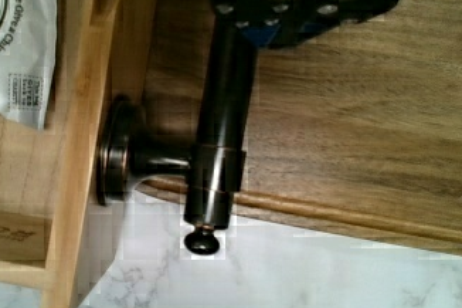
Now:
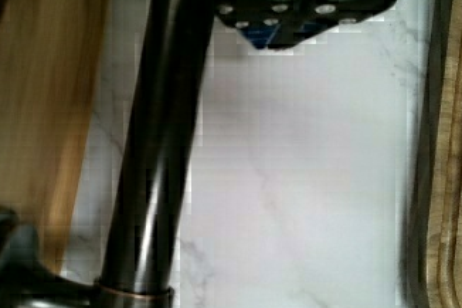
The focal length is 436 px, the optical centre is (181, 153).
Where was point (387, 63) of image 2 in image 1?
out of view
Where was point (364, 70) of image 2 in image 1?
out of view
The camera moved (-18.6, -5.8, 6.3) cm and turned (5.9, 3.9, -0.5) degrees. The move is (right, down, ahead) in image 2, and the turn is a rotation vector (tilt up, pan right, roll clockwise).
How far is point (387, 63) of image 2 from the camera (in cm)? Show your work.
Match in image 1: out of view, so can't triangulate
Estimated depth ≈ 22.6 cm
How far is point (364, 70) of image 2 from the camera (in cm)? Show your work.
Match in image 1: out of view, so can't triangulate
Estimated depth ≈ 22.6 cm
